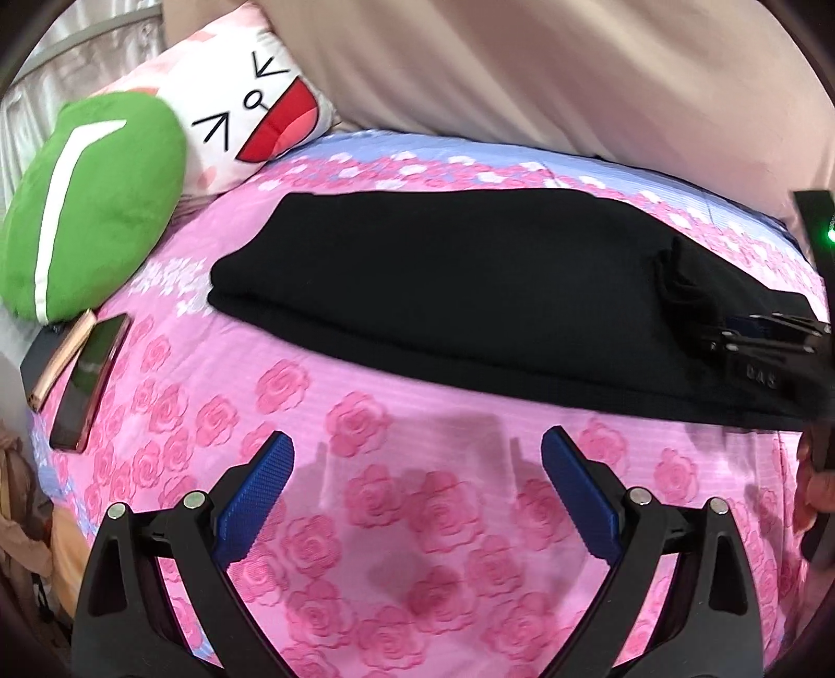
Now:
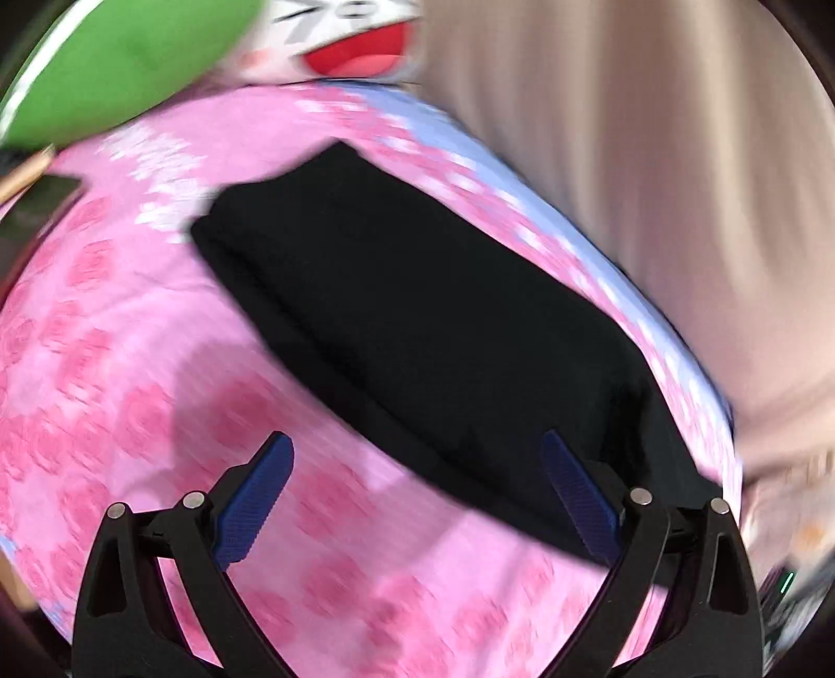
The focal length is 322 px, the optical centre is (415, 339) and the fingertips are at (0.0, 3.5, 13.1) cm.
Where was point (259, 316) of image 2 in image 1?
[276, 327]
